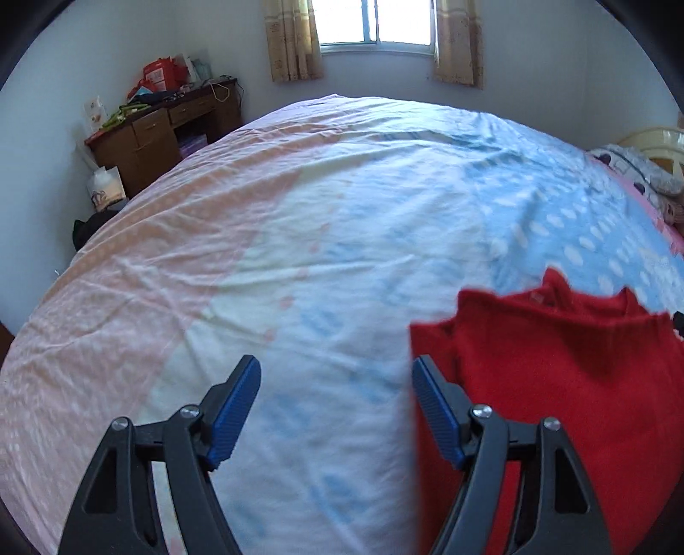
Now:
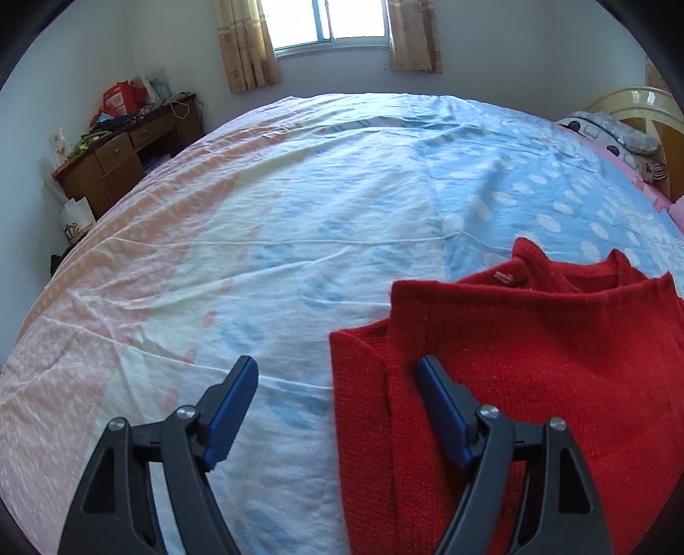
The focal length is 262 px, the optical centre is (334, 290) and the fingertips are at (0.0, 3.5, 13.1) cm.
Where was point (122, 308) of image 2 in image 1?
[184, 282]
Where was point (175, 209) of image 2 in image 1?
[238, 193]
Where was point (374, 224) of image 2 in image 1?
[433, 238]
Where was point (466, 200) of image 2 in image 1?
[509, 227]
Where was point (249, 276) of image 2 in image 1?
[324, 268]
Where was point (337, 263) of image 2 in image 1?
[403, 269]
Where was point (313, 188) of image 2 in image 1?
[375, 195]
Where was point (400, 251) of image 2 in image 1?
[455, 266]
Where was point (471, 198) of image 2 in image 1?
[513, 226]
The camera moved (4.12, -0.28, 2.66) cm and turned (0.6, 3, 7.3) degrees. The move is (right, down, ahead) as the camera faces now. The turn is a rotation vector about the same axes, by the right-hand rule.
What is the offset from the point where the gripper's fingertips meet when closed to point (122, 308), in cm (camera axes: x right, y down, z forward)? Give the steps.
Same point in image 1: (184, 282)
Lens distortion: too large to triangulate
Depth: about 17.3 cm
Right of the camera: about -18.6 cm
Down from the camera: about 1.6 cm
From the fingertips = (right, down, depth) - fingertips = (-18.6, 1.6, 17.3) - (0.0, 3.5, 13.1) = (-18.6, -1.9, 4.2) cm
Would the fingertips close on that exact spot? no
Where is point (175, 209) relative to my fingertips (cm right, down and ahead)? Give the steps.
Same point in image 1: (238, 193)
Lens distortion: too large to triangulate
Depth: about 25.9 cm
Right of the camera: about -18.9 cm
Down from the camera: about -9.7 cm
From the fingertips = (right, down, depth) - fingertips = (-18.9, -9.7, 25.9) - (0.0, 3.5, 13.1) = (-18.9, -13.2, 12.8) cm
Would the fingertips close on that exact spot? no
